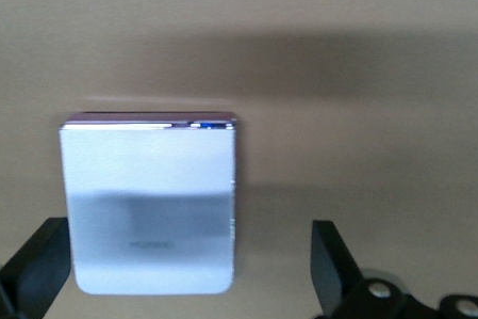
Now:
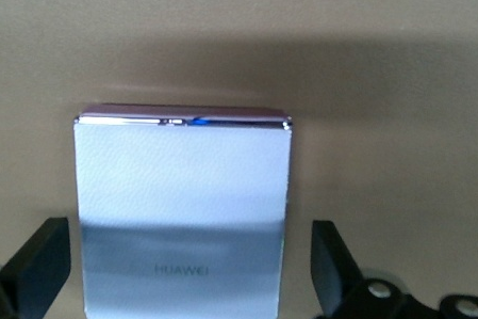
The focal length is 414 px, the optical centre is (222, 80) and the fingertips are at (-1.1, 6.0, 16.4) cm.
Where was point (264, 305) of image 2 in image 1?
[220, 273]
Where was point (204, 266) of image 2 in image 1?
[170, 241]
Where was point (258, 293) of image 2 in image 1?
[215, 264]
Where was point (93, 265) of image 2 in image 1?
[80, 241]
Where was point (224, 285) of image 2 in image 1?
[186, 257]
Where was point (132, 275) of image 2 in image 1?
[112, 250]
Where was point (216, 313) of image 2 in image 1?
[181, 279]
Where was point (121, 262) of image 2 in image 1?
[103, 240]
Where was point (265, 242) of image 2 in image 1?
[218, 221]
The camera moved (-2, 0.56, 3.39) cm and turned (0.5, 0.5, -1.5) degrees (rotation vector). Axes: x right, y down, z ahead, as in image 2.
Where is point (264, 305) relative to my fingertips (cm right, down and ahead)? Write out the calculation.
Match in image 1: (220, 273)
Lens distortion: small
Without the rotation = (220, 273) rotated by (-0.5, -0.5, 1.5) degrees = (211, 277)
Disparity in x = 211 - 264 = -53 px
Pixels from centre = 211 - 222 = -11 px
Depth = (focal length × move right - pixels from centre × move ahead) / disparity = (414 × (-2) - (-11) × 3.39) / (-53) = (-828 - (-37.29)) / (-53) = -790.71 / (-53) = 14.9 cm
Right of the camera = (x - centre x) × depth / focal length = (264 - 222) × 14.9 / 414 = 1.5 cm
Down from the camera = (y - centre y) × depth / focal length = (305 - 80) × 14.9 / 414 = 8.1 cm
From the fingertips = (right, down, depth) - fingertips = (1.5, 8.1, 14.9) - (-1.1, 6.0, 16.4) = (2.6, 2.1, -1.5) cm
Would closing now pinch that exact spot? no
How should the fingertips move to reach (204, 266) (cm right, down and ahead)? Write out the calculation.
Match in image 1: (170, 241)
Lens distortion: small
Without the rotation = (170, 241) rotated by (-0.5, -0.5, 1.5) degrees = (162, 244)
Disparity in x = 162 - 204 = -42 px
Pixels from centre = 162 - 222 = -60 px
Depth = (focal length × move right - pixels from centre × move ahead) / disparity = (414 × (-2) - (-60) × 3.39) / (-42) = (-828 - (-203.4)) / (-42) = -624.6 / (-42) = 14.9 cm
Right of the camera = (x - centre x) × depth / focal length = (204 - 222) × 14.9 / 414 = -0.6 cm
Down from the camera = (y - centre y) × depth / focal length = (266 - 80) × 14.9 / 414 = 6.7 cm
From the fingertips = (right, down, depth) - fingertips = (-0.6, 6.7, 14.9) - (-1.1, 6.0, 16.4) = (0.5, 0.7, -1.5) cm
Would closing now pinch that exact spot? yes
